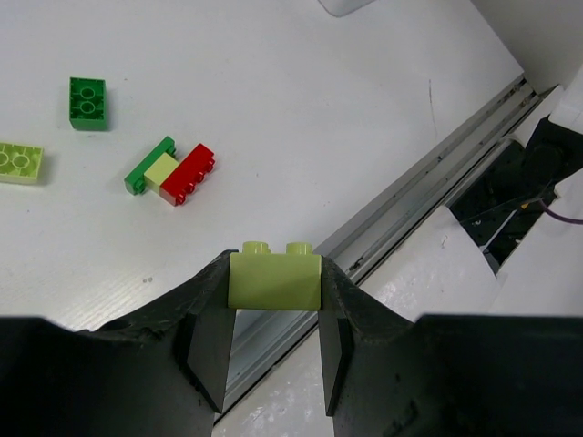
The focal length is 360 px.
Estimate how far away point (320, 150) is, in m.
0.453
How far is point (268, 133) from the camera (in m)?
0.434
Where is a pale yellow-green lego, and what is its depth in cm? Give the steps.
Position in the image: (266, 279)
Edges: (274, 310), (275, 253)
Size in pixels = sqrt((275 - 274)^2 + (310 - 253)^2) = 57 px
Real size ≈ 2.0 cm
Distance = focal length * real size / size in pixels = 360 * 2.0 / 57 = 12.6 cm
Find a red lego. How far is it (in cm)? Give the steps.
Position in the image: (197, 164)
Edges: (167, 200), (209, 150)
Size in pixels = sqrt((209 - 167)^2 + (200 - 150)^2) = 65 px
Real size ≈ 6.7 cm
Distance = focal length * real size / size in pixels = 360 * 6.7 / 65 = 37.1 cm
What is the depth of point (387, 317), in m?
0.081
